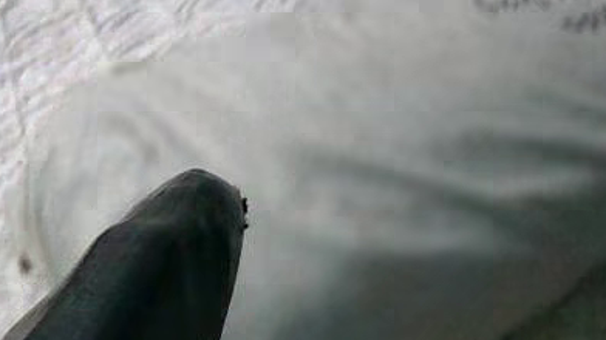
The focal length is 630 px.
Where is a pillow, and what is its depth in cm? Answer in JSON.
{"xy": [444, 153], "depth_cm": 35.8}
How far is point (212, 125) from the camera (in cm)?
36.1
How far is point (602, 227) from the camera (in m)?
0.409
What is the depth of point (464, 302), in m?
0.349
